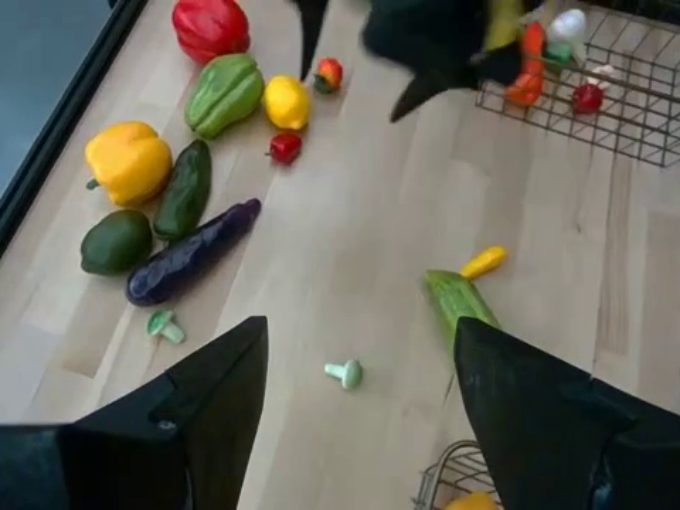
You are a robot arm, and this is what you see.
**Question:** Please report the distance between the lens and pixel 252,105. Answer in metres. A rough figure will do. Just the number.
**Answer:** 0.52

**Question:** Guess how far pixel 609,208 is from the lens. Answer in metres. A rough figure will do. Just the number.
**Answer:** 0.55

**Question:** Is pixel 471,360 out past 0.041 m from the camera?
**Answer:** Yes

